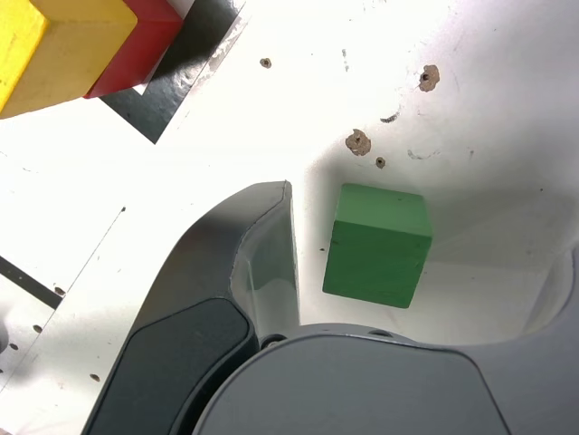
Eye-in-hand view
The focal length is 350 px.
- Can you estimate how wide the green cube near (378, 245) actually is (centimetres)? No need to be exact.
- 4 cm
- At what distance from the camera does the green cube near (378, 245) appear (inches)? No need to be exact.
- 6 in
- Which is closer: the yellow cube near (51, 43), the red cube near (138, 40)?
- The yellow cube
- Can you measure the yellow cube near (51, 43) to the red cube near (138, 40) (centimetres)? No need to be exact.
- 4 cm
